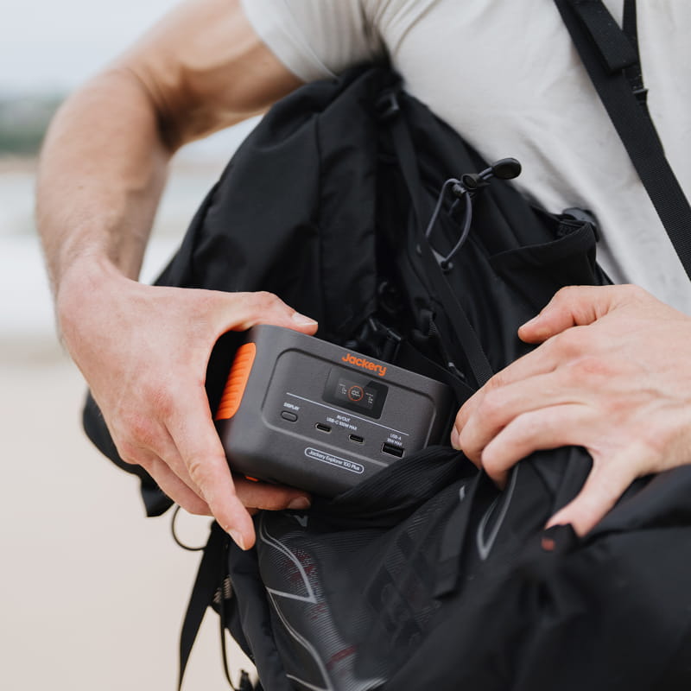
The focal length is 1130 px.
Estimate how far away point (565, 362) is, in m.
0.570
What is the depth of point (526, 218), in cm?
65.2
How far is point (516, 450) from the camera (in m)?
0.549
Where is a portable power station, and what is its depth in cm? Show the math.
Position in the image: (322, 411)
Edge pixels: (218, 406), (450, 421)
Size in the image = sqrt((450 - 218)^2 + (421 - 406)^2) = 232 px
Real size ≈ 12.6 cm
Distance from the camera = focal length * real size / size in the image = 1130 * 12.6 / 232 = 61.4 cm
